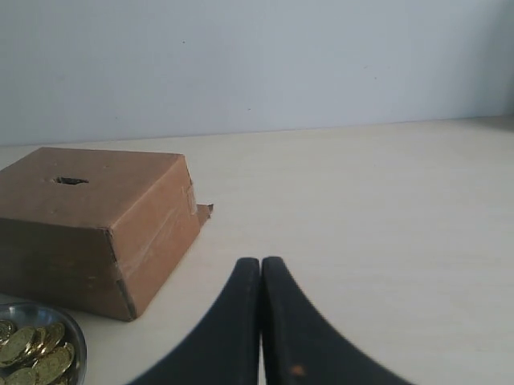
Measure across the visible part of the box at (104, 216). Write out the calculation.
Real size ≈ 16.8 cm
Opposite edges: (100, 314), (108, 151)
Apparent size = √((108 - 100)² + (314 - 151)²) = 163 px
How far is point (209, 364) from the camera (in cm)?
6.6
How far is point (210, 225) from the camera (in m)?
0.476
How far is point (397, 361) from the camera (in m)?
0.301
